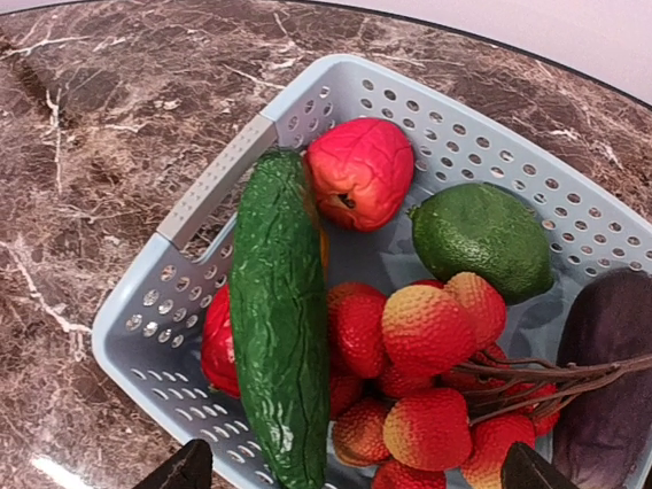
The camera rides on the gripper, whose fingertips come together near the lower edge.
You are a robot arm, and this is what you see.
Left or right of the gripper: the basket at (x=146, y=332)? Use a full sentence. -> To reach the basket at (x=146, y=332), the hand has to go left.
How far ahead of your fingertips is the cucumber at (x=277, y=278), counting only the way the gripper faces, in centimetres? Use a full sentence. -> Along the tool axis, the cucumber at (x=277, y=278) sits beyond the tool tip by 7.7 centimetres.
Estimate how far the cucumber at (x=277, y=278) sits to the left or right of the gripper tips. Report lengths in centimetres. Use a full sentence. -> The side offset from the fingertips to the cucumber at (x=277, y=278) works out to 3.3 centimetres left.
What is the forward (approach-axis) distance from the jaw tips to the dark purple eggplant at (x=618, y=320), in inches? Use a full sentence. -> Counting only the direction the gripper points, the dark purple eggplant at (x=618, y=320) is ahead of the jaw tips by 3.4 inches.
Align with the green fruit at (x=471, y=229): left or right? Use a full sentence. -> Relative to the gripper, the green fruit at (x=471, y=229) is on the right.
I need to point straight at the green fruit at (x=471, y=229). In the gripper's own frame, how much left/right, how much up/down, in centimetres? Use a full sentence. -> To line the gripper up with the green fruit at (x=471, y=229) in its own frame, it should move 5.8 centimetres right and 2.1 centimetres up.
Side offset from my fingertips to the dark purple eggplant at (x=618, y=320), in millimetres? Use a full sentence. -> The left/right displacement of the dark purple eggplant at (x=618, y=320) relative to the tool tip is 140 millimetres right.
